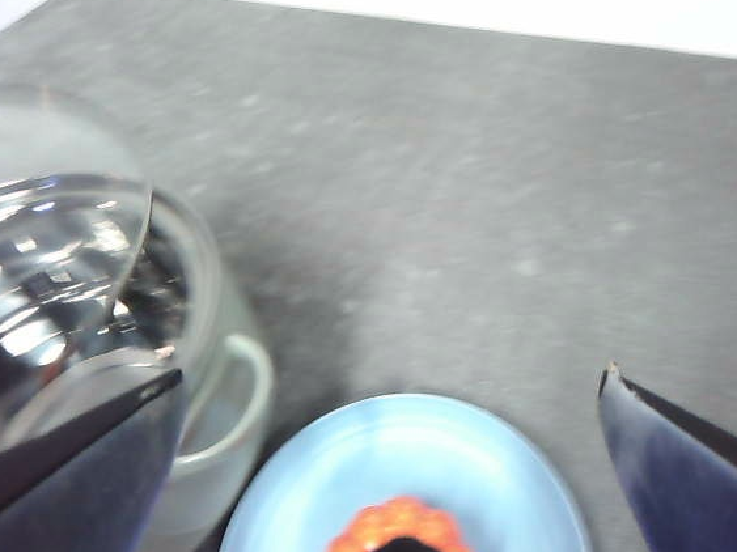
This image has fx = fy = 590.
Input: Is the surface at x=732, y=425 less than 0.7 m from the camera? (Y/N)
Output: Y
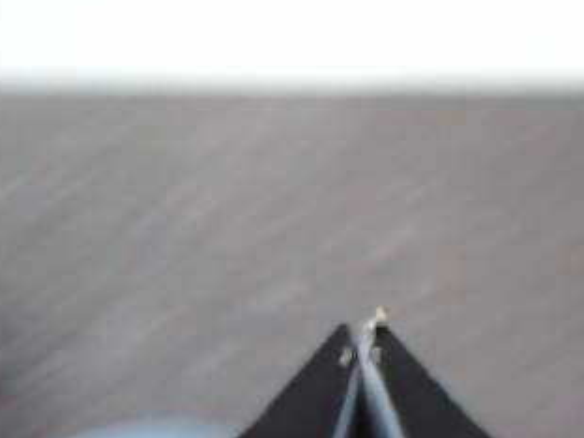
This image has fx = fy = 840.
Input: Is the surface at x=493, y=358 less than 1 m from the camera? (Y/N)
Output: Y
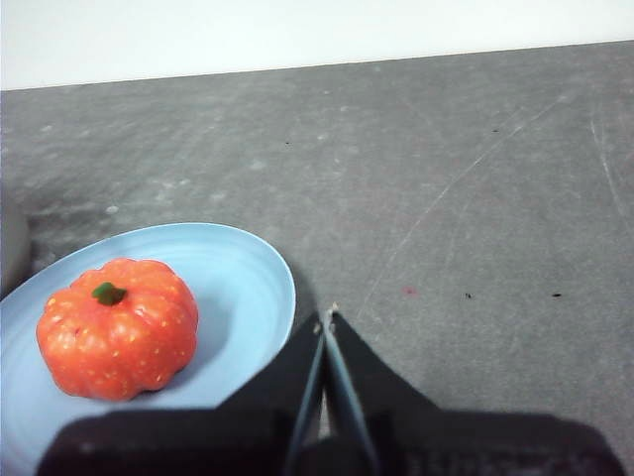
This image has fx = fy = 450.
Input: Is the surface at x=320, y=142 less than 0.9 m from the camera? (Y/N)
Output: Y
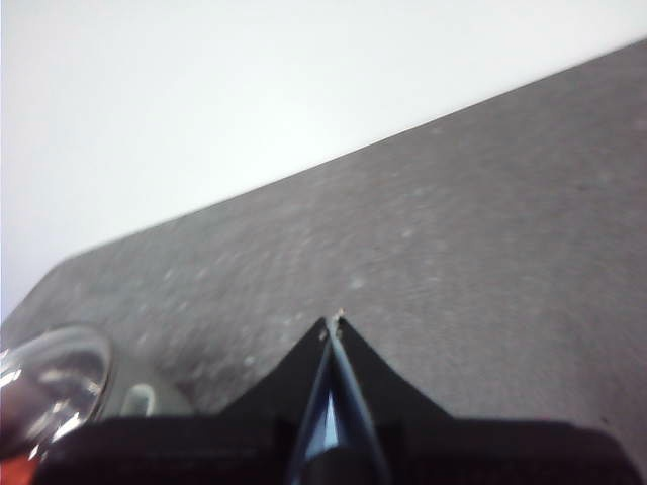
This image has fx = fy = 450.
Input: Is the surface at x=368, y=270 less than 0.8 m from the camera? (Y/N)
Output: Y
